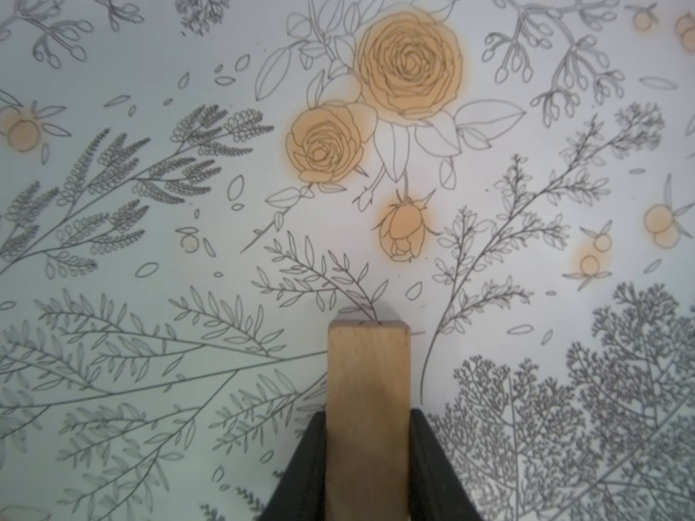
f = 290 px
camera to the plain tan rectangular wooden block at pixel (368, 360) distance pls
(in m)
0.09 metres
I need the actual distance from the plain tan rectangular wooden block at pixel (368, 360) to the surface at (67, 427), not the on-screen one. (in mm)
102 millimetres
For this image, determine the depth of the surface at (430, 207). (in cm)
10 centimetres
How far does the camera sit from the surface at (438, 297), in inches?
4 inches
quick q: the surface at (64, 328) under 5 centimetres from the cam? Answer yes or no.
No
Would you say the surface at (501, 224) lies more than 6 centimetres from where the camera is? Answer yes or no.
Yes
